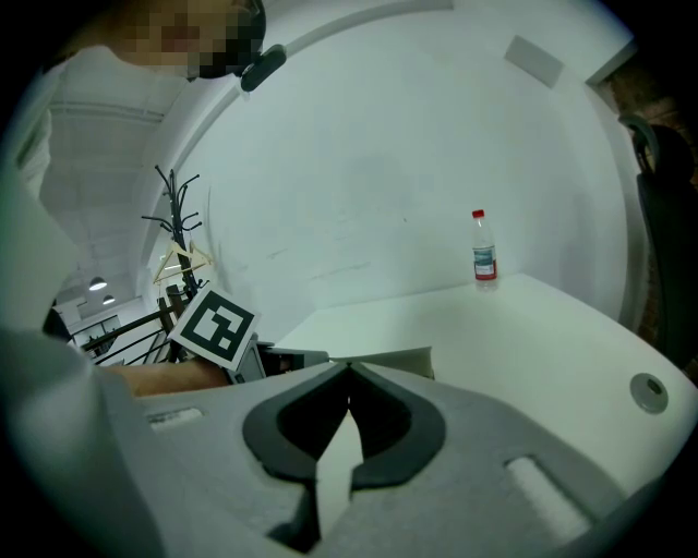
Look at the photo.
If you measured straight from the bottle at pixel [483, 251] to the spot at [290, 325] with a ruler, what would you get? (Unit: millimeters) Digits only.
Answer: 863
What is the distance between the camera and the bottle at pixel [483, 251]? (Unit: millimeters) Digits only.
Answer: 370
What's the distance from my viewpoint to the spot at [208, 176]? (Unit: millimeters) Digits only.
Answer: 808
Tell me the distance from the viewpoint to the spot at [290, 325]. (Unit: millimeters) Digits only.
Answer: 812
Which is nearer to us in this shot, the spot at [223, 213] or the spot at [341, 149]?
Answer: spot at [341, 149]
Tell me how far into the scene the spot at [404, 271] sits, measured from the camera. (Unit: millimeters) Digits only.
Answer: 563
